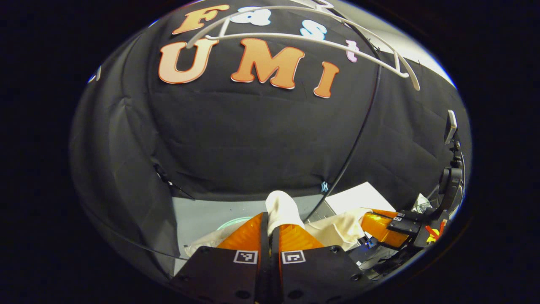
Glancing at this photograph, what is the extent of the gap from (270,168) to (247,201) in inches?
20.62

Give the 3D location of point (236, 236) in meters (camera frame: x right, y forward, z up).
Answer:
(-0.028, 0.090, -0.078)

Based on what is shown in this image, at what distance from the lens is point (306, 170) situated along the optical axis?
4.008 feet

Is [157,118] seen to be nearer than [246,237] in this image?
No

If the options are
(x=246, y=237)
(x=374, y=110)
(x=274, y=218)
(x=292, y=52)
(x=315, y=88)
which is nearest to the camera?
(x=246, y=237)

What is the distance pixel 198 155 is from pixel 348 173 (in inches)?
60.35

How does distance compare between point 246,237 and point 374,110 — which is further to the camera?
point 374,110

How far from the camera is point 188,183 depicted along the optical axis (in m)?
1.01

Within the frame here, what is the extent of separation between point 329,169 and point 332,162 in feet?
0.32

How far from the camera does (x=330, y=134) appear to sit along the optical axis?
1.02 metres

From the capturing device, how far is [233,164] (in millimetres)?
982

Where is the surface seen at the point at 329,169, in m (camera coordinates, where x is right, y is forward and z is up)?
(0.613, 1.283, -0.177)

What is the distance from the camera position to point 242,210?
1.22 meters

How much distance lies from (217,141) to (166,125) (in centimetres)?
37.8

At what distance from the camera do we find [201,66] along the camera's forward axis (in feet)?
1.58

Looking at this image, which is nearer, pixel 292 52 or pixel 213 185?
pixel 292 52

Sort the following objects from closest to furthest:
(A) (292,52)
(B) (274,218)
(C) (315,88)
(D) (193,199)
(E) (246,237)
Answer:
(E) (246,237) → (B) (274,218) → (A) (292,52) → (C) (315,88) → (D) (193,199)

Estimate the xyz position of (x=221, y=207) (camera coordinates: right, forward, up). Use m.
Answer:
(-0.483, 1.179, -0.608)

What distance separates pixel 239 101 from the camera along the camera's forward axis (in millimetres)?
697

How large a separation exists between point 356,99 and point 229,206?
1621 millimetres

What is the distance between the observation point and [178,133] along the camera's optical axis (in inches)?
27.85

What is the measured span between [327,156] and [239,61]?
1.09 meters

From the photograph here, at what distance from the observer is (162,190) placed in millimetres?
799
